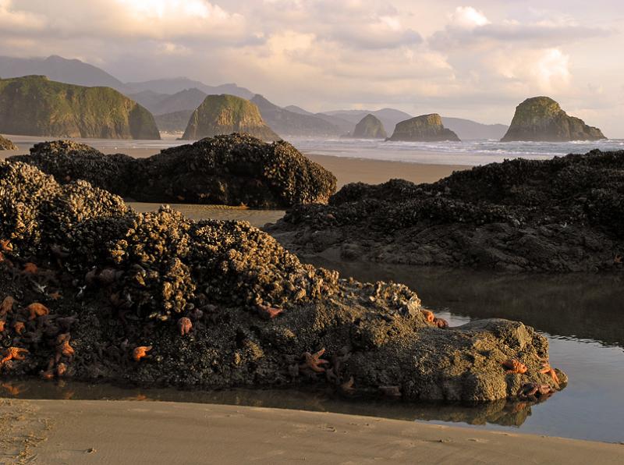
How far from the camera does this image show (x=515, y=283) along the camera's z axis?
8.80m

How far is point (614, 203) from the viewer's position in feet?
34.7

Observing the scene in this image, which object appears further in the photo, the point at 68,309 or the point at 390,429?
the point at 68,309

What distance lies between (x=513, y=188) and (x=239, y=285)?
25.1ft

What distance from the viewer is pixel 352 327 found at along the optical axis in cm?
518

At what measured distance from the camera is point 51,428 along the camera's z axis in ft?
11.9

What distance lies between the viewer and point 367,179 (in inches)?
930

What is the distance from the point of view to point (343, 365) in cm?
503

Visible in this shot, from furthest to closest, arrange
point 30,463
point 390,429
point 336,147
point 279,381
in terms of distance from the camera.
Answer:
point 336,147 → point 279,381 → point 390,429 → point 30,463

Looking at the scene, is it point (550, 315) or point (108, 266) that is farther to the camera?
point (550, 315)

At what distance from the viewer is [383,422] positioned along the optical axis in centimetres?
412

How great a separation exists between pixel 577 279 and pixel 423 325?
4522 mm

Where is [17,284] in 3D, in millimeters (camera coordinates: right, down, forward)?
(-2393, 422, 5594)

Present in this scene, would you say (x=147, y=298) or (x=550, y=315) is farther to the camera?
(x=550, y=315)

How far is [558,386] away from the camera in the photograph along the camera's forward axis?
507 cm

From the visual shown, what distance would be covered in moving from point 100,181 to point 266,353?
42.1 ft

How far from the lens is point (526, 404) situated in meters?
4.72

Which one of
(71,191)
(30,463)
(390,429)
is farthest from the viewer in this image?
(71,191)

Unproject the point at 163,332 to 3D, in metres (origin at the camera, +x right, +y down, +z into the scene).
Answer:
(-1.13, 0.76, 5.23)

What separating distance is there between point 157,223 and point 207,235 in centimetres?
44

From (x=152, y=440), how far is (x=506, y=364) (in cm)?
269

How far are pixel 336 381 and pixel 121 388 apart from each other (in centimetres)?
152

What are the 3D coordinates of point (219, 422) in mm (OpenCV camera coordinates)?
(-529, 1088, 3941)
